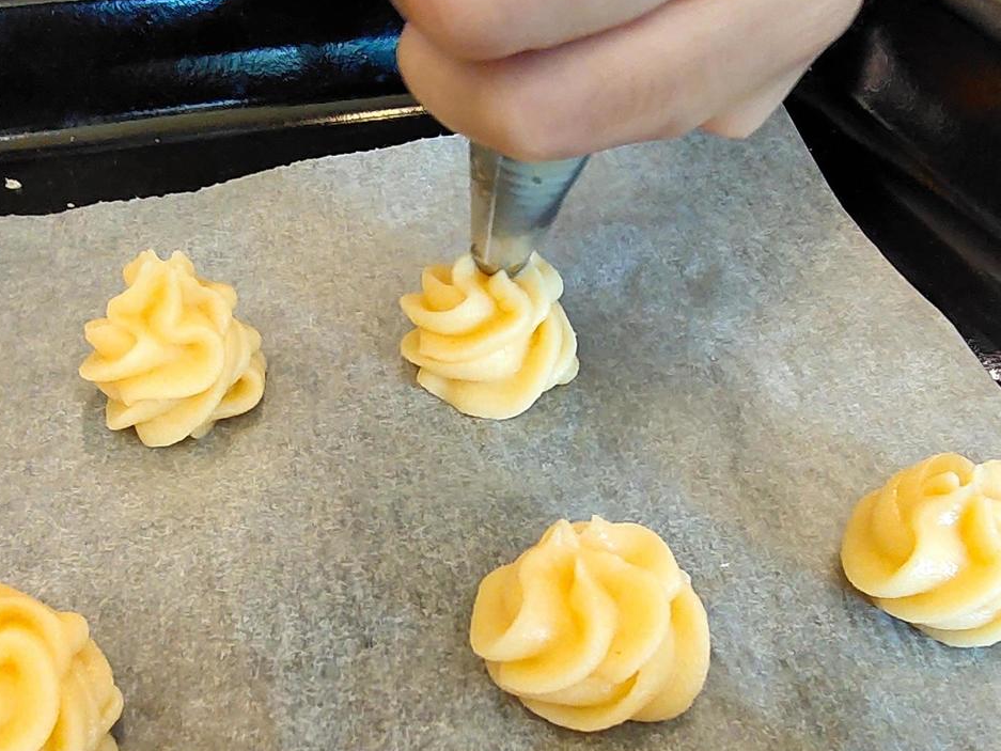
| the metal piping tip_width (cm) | 2.3 |
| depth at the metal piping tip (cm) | 29.1 |
